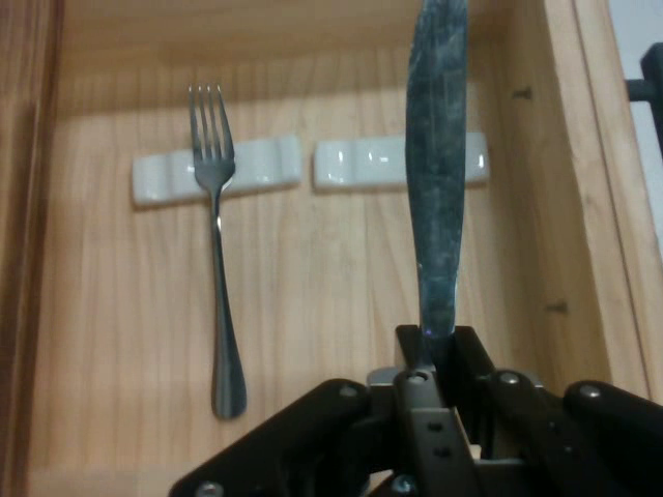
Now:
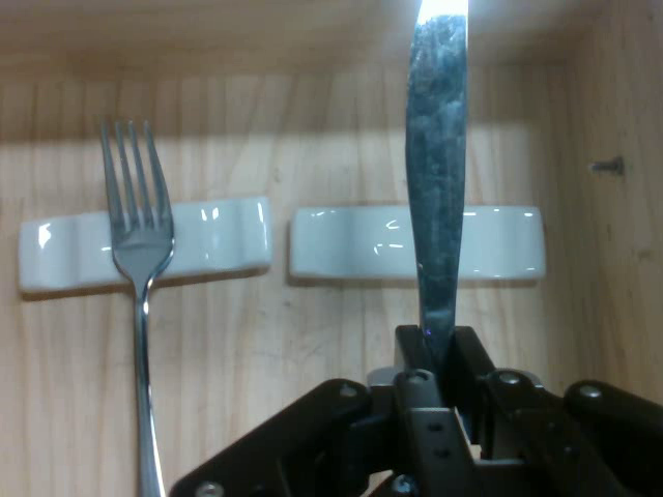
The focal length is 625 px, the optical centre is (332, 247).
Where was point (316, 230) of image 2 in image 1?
[331, 155]
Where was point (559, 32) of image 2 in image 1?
[494, 14]
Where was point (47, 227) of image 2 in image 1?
[150, 161]
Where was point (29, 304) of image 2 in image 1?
[139, 215]
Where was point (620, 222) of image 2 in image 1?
[533, 134]
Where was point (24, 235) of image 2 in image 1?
[135, 167]
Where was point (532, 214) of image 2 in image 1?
[481, 138]
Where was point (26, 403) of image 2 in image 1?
[139, 277]
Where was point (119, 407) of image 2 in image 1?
[201, 278]
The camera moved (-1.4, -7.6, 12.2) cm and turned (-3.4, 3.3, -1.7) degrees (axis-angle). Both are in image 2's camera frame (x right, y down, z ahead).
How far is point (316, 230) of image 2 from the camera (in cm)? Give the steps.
Same point in image 1: (331, 155)
Lens distortion: small
Without the rotation = (331, 155) rotated by (3.4, -3.3, 1.7) degrees = (298, 116)
Disparity in y = 116 - 230 = -114 px
Pixels from centre = 116 - 247 = -131 px
Depth = (focal length × move down - pixels from centre × move ahead) / disparity = (625 × (-7.6) - (-131) × 12.2) / (-114) = (-4750 - (-1598.2)) / (-114) = -3151.8 / (-114) = 27.6 cm
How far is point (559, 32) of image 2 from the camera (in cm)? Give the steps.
Same point in image 1: (494, 14)
Lens distortion: small
Without the rotation = (494, 14) rotated by (3.4, -3.3, 1.7) degrees = (467, -21)
Disparity in x = 467 - 559 = -92 px
Pixels from centre = 467 - 332 = 135 px
Depth = (focal length × move right - pixels from centre × move ahead) / disparity = (625 × (-1.4) - 135 × 12.2) / (-92) = (-875 - 1647) / (-92) = -2522 / (-92) = 27.4 cm
